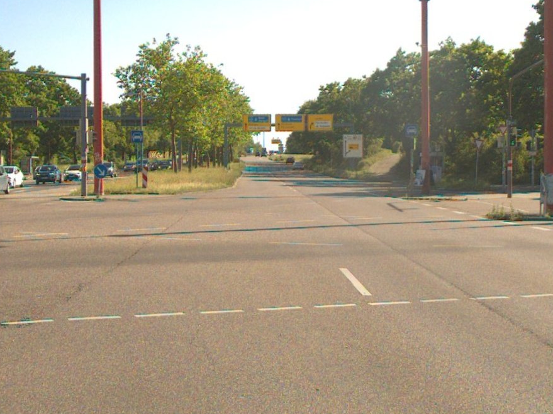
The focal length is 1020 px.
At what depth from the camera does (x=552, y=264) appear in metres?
16.4

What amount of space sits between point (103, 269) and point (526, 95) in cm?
5723

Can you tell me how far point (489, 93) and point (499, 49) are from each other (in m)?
3.96

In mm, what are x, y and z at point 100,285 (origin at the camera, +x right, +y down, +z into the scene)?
(-2274, 968, 13103)

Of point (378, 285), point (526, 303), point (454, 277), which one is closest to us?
point (526, 303)

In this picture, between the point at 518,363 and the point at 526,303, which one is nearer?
the point at 518,363

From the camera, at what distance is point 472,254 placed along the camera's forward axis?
17859mm

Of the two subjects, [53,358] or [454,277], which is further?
[454,277]

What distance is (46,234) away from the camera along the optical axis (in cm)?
2173

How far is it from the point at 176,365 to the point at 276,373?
0.84m

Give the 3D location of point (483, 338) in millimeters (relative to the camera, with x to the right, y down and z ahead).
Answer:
(1928, 1165, 9578)

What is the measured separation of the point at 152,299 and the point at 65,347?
119 inches

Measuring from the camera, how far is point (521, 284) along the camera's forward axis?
44.6 feet

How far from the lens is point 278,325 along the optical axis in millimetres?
10070

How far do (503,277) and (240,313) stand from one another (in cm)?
500

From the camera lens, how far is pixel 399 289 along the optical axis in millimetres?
13030

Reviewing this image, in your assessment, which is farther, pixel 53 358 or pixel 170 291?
pixel 170 291

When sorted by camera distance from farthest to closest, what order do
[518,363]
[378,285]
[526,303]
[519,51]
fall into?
[519,51], [378,285], [526,303], [518,363]

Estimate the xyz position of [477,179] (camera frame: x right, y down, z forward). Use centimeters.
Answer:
(1305, -167, 6633)

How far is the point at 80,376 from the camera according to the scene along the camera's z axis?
24.7 feet

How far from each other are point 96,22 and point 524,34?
32686mm

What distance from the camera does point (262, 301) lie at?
1183cm

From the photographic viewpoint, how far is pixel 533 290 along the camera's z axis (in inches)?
517
